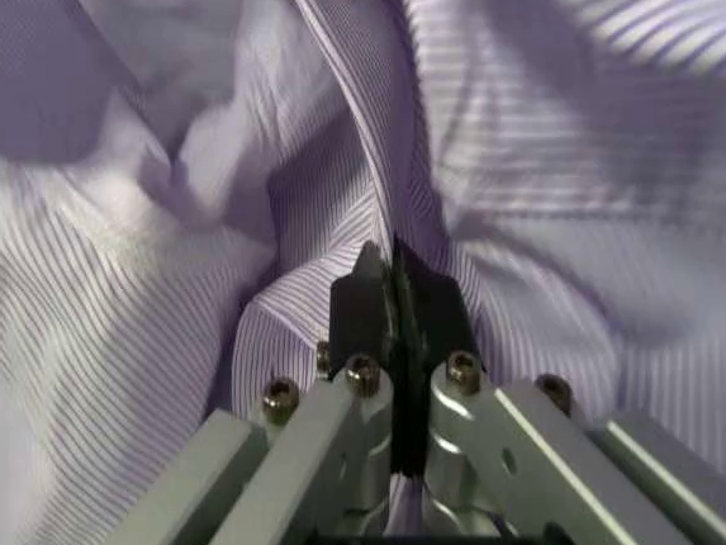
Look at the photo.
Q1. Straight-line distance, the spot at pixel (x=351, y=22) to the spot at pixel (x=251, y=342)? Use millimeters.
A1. I'd say 89 mm.

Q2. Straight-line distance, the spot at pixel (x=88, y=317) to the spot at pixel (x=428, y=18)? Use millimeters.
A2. I'd say 134 mm.

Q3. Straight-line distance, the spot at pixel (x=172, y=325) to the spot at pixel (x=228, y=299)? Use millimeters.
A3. I'd say 20 mm.

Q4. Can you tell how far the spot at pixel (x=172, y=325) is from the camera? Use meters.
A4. 0.144 m or so.

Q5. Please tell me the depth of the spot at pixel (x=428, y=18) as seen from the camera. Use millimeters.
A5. The spot at pixel (x=428, y=18) sits about 123 mm away.

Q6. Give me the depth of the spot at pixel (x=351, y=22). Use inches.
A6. I'd say 4.9 in.

